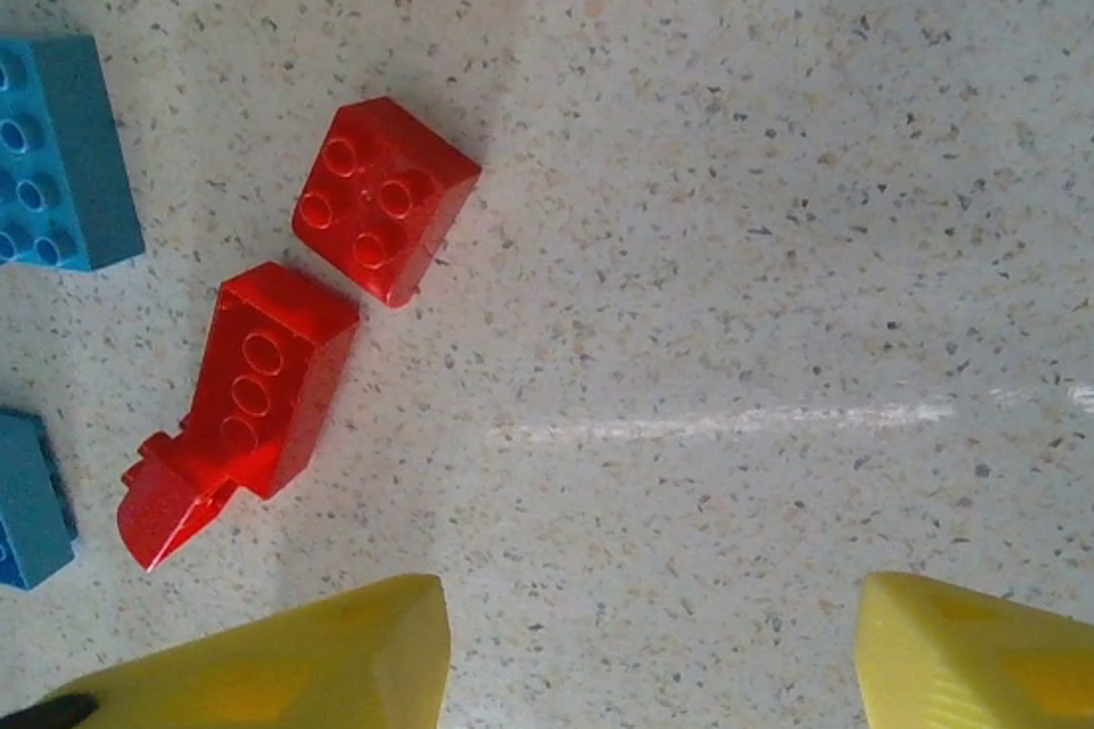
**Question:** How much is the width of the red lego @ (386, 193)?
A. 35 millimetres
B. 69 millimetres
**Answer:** A

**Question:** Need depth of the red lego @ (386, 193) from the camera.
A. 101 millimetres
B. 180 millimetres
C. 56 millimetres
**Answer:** B

